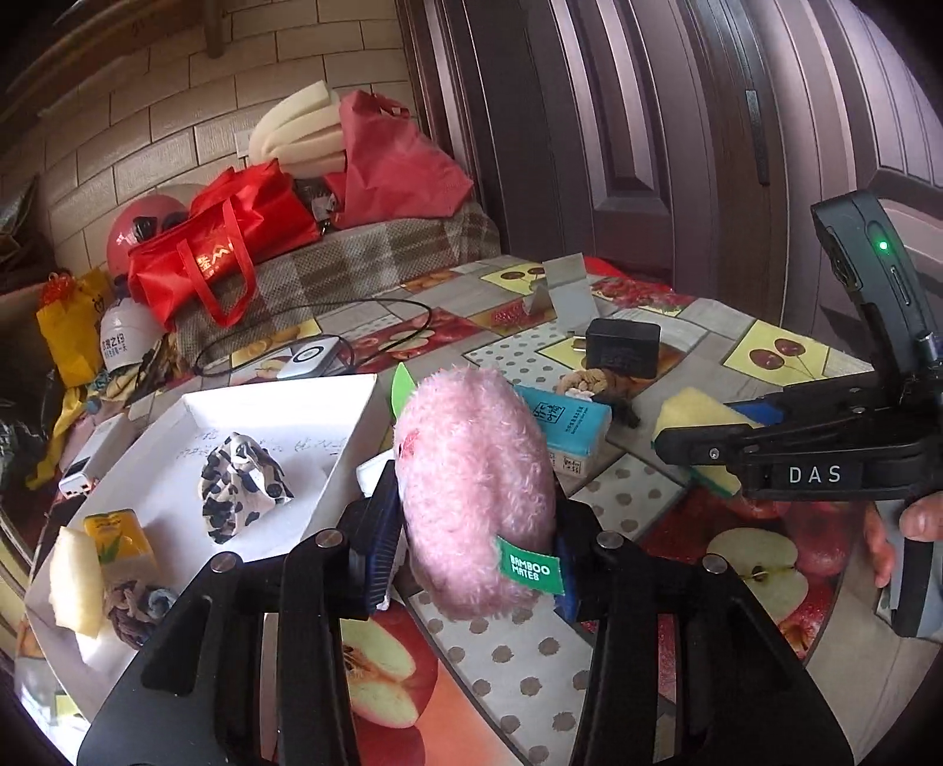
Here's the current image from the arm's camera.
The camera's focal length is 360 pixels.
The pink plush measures 4 centimetres across.
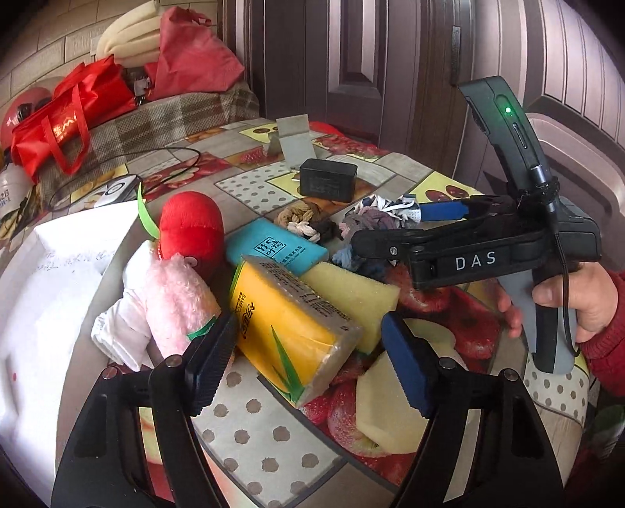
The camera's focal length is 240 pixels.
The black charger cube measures 6 centimetres across.
